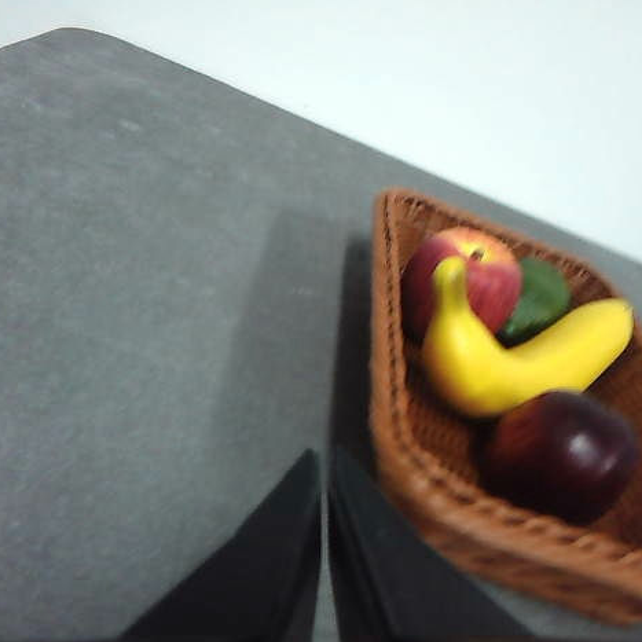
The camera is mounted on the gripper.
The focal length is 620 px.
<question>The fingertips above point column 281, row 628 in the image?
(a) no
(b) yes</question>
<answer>(b) yes</answer>
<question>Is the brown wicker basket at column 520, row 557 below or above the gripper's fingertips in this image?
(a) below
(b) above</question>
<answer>(a) below</answer>
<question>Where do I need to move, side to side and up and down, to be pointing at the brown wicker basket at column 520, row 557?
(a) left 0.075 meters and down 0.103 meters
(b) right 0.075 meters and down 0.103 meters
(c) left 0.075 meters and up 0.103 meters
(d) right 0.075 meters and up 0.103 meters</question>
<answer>(b) right 0.075 meters and down 0.103 meters</answer>
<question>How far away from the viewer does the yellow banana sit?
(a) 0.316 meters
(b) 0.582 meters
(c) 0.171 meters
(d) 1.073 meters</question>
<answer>(a) 0.316 meters</answer>
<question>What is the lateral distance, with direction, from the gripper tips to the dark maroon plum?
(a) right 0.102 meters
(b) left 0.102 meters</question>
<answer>(a) right 0.102 meters</answer>
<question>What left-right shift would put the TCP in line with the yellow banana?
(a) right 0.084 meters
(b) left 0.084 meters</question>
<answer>(a) right 0.084 meters</answer>
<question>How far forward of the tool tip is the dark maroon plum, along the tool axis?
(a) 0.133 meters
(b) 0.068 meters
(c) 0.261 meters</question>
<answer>(a) 0.133 meters</answer>
